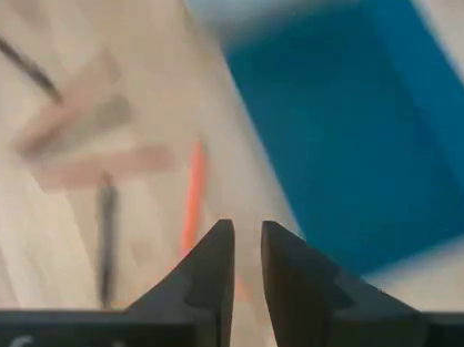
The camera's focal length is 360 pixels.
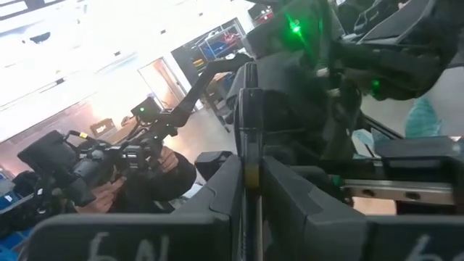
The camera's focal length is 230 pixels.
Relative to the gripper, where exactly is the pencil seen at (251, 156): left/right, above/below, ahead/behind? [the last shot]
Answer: left: 0.002 m, up: 0.011 m and back: 0.009 m
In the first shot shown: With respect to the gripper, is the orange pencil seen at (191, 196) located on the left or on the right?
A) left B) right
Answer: A) left
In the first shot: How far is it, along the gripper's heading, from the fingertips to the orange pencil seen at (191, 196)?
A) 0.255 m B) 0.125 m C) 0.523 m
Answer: A) 0.255 m
